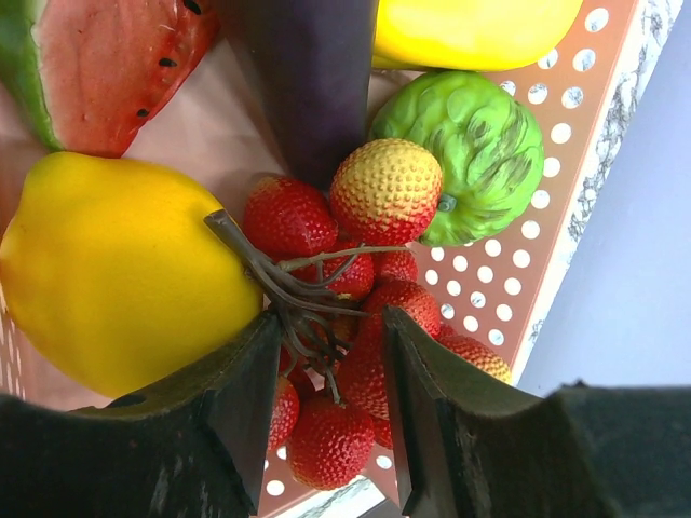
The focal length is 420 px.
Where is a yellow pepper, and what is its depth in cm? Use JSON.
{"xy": [461, 35], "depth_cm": 14.6}
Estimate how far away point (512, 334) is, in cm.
21.3
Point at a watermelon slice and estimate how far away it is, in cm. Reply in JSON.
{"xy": [92, 67], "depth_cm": 11.2}
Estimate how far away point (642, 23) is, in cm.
34.7
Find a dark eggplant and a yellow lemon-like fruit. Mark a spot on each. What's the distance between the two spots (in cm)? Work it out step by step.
Dark eggplant: pixel (303, 51), depth ~ 10.7 cm
Yellow lemon-like fruit: pixel (123, 288), depth ~ 10.6 cm
Difference across the image ~ 7.5 cm
Depth difference = 10.7 - 10.6 = 0.1 cm
Straight-line distance = sqrt(difference across the image**2 + depth difference**2) = sqrt(7.5**2 + 0.1**2) = 7.5 cm
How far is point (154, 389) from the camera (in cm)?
7.9
